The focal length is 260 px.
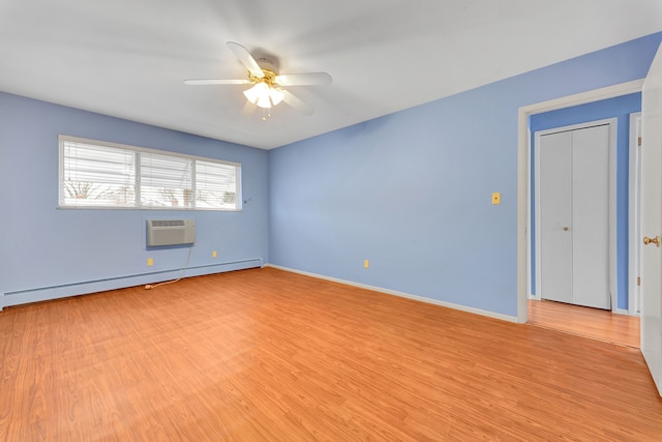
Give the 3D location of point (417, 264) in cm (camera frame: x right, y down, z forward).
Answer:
(109, 55, 327)

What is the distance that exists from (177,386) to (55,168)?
3431 millimetres

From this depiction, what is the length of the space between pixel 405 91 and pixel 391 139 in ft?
2.33

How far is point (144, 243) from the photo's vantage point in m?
3.91

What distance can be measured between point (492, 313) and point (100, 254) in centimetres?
493

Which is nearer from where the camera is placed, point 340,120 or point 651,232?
point 651,232

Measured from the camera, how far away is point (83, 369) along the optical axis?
1.79m

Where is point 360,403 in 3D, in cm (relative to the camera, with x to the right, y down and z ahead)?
(17, 103, 146)

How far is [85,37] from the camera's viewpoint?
200 cm

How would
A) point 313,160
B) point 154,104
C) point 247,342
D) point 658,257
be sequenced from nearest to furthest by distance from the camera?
point 658,257 < point 247,342 < point 154,104 < point 313,160

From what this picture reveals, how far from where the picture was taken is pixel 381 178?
11.9 feet

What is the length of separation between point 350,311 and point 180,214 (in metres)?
3.23

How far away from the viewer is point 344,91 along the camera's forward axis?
2871 mm

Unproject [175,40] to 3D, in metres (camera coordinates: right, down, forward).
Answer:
(-1.22, -1.41, 2.03)

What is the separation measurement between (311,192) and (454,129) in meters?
2.48

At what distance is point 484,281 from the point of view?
2738 millimetres

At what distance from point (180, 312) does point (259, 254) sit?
98.8 inches

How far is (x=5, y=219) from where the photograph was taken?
295 centimetres

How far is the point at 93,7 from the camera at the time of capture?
5.63ft

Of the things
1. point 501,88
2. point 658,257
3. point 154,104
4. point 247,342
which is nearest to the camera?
point 658,257

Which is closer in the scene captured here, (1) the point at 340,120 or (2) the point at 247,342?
(2) the point at 247,342

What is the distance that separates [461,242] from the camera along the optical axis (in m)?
2.91

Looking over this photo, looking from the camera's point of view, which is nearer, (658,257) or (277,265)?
(658,257)
